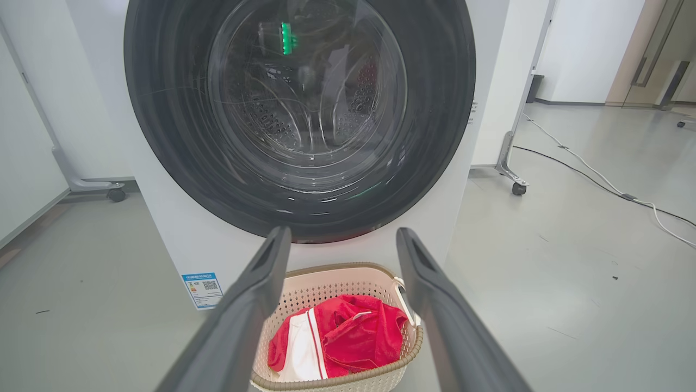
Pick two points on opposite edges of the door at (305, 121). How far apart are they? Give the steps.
Real size ≈ 45.6 cm
Opposite edges: (138, 121), (466, 121)
Apparent size = 466 − 138 = 328 px
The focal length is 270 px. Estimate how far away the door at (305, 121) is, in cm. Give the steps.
Distance = focal length × real size ÷ apparent size = 270 × 45.6 ÷ 328 = 37.5 cm
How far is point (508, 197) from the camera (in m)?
1.088
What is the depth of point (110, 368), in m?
0.485
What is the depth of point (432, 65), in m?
0.365
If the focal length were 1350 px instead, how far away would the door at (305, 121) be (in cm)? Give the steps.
Distance = focal length × real size ÷ apparent size = 1350 × 45.6 ÷ 328 = 187.7 cm
